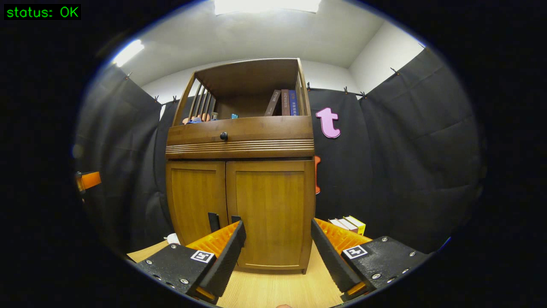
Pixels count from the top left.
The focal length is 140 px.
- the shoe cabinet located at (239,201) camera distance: 42 cm
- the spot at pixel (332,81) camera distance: 173 cm
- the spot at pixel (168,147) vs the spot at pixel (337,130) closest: The spot at pixel (168,147)
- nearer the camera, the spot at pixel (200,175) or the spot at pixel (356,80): The spot at pixel (200,175)
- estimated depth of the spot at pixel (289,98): 69 cm
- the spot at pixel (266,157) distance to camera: 43 cm
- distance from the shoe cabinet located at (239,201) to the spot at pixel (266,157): 19 cm
